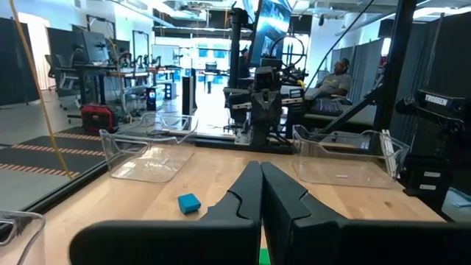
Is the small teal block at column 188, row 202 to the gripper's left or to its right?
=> left
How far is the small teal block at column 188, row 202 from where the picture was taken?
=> 42.4 cm
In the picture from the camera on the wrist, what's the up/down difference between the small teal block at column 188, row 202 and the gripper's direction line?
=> down by 20.2 cm
